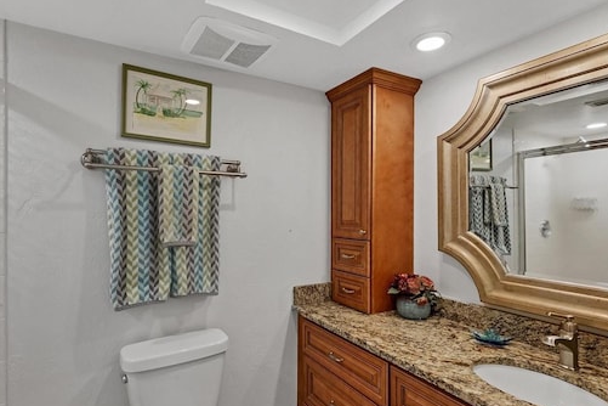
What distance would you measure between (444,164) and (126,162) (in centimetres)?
158

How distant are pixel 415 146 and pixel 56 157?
1.83 metres

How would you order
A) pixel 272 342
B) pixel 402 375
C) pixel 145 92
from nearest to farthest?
pixel 402 375
pixel 145 92
pixel 272 342

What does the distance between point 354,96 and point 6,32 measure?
1630 millimetres

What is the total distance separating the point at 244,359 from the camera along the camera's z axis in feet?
6.14

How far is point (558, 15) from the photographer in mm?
1437

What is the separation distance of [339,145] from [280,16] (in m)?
0.84

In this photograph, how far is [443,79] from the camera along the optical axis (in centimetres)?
194

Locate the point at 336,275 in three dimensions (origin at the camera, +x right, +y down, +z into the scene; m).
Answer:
(0.20, 0.44, 2.13)

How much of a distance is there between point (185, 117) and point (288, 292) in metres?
1.12

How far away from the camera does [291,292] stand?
2.04 metres

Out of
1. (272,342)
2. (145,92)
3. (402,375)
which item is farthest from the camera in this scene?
(272,342)

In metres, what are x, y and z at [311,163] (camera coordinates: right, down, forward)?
(0.04, -0.24, 2.13)

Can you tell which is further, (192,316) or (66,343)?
(192,316)

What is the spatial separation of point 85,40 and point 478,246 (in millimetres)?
2064

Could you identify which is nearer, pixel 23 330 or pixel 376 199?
pixel 23 330

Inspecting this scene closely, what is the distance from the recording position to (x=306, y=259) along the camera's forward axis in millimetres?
2094

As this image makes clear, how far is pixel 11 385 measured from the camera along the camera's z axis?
1.34 metres

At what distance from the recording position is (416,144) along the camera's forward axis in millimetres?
2070

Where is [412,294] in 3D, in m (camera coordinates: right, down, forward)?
(0.56, 0.48, 1.83)

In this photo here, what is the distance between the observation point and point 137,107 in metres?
1.63

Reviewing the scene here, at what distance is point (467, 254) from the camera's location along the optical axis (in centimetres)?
178
